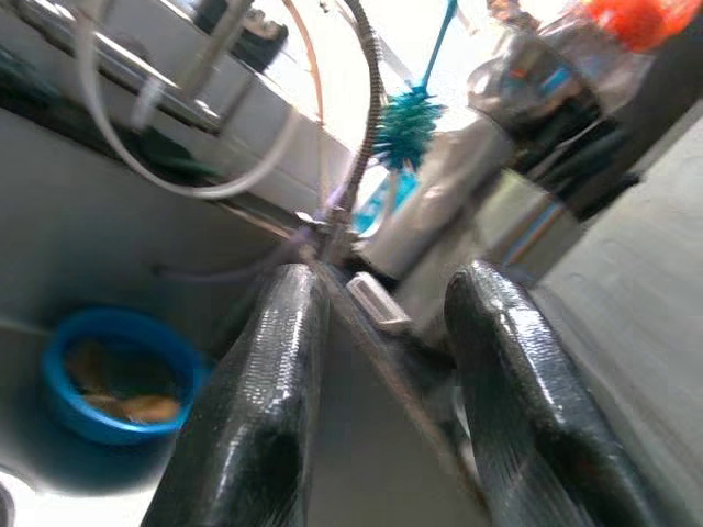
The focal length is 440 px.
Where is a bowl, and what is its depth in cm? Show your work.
Pixel: (105, 324)
Endpoints: (89, 438), (149, 317)
Span in the image = sqrt((149 - 89)^2 + (438 - 317)^2) = 135 px
True span ≈ 14.8 cm
Distance = focal length * true span / span in the image = 440 * 14.8 / 135 = 48.2 cm
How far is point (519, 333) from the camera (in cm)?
6.9
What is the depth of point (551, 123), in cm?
52.3
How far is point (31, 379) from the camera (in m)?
0.431
